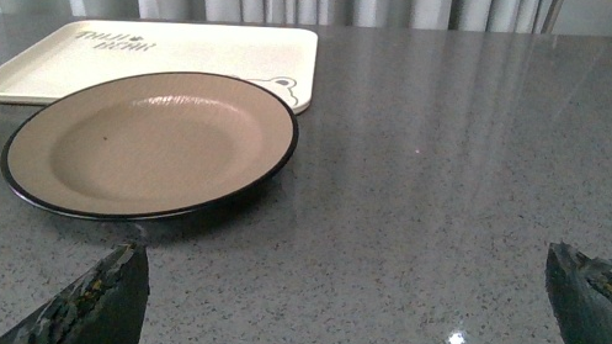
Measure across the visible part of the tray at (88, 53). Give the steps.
Real size ≈ 37.5 cm
Edges: (10, 60), (312, 70)
Size in the image = √((312 − 10)² + (70 − 60)²) = 302 px
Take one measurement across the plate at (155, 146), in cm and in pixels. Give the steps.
Real size ≈ 21.7 cm
Edges: (1, 165), (297, 128)
Size in the image = √((297 − 1)² + (165 − 128)²) = 298 px
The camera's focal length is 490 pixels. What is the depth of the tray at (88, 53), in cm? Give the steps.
Distance from the camera = focal length × real size / size in the image = 490 × 37.5 / 302 = 60.8 cm
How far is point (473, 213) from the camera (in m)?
0.383
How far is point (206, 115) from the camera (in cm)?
45.4
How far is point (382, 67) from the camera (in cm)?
65.1
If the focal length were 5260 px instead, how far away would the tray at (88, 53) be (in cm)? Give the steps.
Distance from the camera = focal length × real size / size in the image = 5260 × 37.5 / 302 = 653.1 cm
